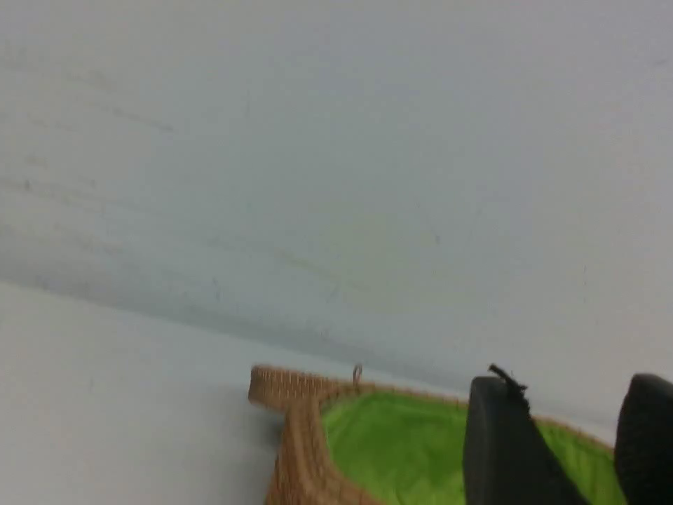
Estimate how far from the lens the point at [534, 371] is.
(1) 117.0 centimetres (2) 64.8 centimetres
2
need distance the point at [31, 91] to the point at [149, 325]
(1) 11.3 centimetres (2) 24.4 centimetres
2
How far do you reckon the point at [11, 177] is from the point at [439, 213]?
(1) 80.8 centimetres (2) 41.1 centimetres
2
